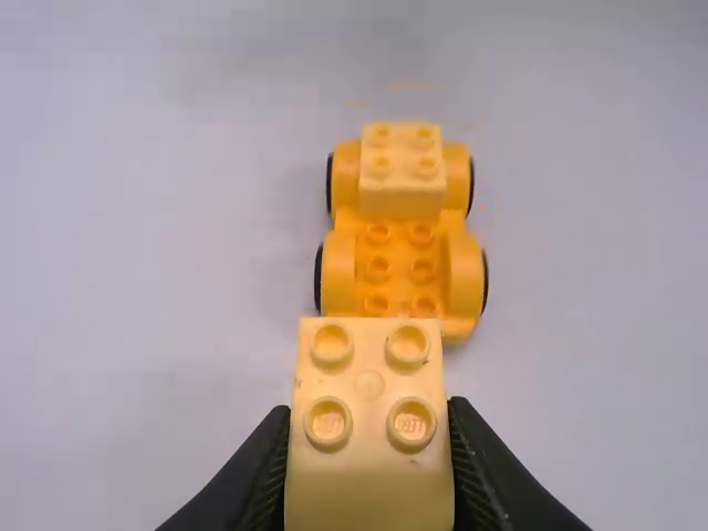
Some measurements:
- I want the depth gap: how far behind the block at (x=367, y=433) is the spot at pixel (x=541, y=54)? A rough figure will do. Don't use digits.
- eighteen centimetres
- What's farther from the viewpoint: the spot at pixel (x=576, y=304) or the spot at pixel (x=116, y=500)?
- the spot at pixel (x=576, y=304)
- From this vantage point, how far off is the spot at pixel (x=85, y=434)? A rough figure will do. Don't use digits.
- fifteen centimetres
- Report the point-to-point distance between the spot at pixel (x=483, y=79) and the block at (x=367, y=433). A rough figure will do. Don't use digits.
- twenty-four centimetres
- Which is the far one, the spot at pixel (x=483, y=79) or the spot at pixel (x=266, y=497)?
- the spot at pixel (x=483, y=79)
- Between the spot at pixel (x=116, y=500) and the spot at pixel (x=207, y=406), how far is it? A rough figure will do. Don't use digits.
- four centimetres
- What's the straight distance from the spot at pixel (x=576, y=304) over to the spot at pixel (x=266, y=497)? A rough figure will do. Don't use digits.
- fifteen centimetres
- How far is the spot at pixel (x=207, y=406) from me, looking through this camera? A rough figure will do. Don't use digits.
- sixteen centimetres
